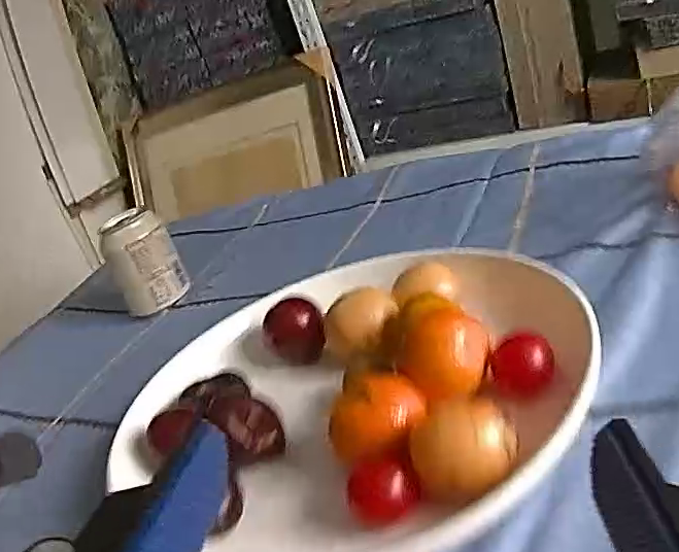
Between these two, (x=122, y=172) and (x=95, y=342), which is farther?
(x=122, y=172)

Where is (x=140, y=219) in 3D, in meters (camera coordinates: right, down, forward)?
(-0.178, -0.049, 0.546)

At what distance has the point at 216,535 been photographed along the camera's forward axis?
0.265 metres

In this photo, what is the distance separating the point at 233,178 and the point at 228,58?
0.338 meters

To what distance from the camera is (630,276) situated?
356 mm

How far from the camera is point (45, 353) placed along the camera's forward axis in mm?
560

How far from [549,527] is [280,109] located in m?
1.319

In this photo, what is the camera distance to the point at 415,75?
138.8 centimetres

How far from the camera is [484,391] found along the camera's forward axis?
0.289m

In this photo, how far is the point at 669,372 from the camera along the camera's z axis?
274 millimetres

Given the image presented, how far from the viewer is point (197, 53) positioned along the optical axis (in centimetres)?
162.1

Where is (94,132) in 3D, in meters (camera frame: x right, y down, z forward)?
(-0.689, -0.394, 1.643)

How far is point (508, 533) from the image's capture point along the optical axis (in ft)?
0.760

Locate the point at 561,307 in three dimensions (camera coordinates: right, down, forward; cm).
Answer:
(11.1, 1.6, 30.6)

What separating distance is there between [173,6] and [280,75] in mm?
450

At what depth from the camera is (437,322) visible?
28.9cm

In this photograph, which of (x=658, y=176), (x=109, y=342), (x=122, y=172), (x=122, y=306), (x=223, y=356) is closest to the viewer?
(x=223, y=356)

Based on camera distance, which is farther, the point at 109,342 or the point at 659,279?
the point at 109,342

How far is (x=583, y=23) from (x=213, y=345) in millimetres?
1218

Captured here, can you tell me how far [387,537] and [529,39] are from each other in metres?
1.255

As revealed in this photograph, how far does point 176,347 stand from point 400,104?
1.086 metres

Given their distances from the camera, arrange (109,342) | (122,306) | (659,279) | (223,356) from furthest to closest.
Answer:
(122,306) → (109,342) → (223,356) → (659,279)

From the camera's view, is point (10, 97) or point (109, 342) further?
point (10, 97)
